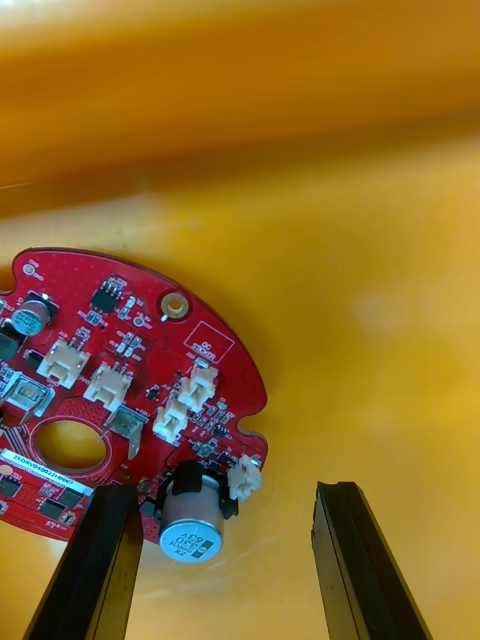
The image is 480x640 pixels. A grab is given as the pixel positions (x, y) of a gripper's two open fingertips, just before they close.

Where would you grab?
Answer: [[132, 466], [260, 521]]

